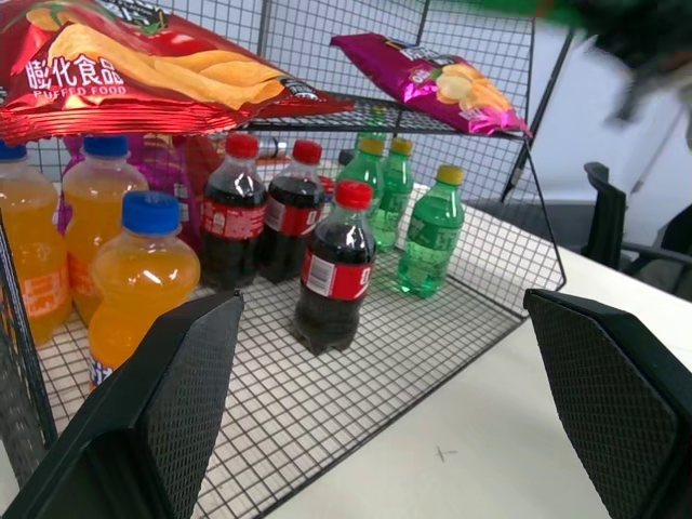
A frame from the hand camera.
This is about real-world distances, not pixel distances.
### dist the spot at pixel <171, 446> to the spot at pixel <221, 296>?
Approximately 1.4 inches.

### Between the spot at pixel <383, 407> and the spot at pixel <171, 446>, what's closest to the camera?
The closer one is the spot at pixel <171, 446>.

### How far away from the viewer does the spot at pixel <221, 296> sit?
3.7 inches, roughly.

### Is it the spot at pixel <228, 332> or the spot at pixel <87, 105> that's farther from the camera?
The spot at pixel <87, 105> is more distant.

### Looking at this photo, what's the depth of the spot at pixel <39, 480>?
Depth: 2.0 inches.

